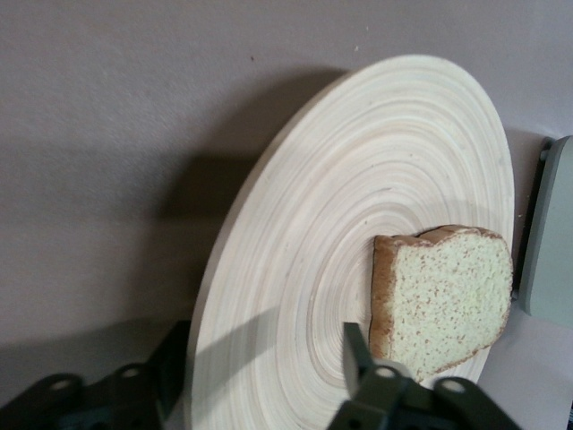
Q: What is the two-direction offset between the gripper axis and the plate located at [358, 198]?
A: Right 5.0 centimeters; up 7.1 centimeters.
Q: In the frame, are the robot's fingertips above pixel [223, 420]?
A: Yes.
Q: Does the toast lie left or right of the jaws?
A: Right.
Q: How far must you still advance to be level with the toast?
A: 8.8 centimeters.
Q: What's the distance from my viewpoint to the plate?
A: 19.9 centimeters.
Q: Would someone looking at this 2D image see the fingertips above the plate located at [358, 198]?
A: No.
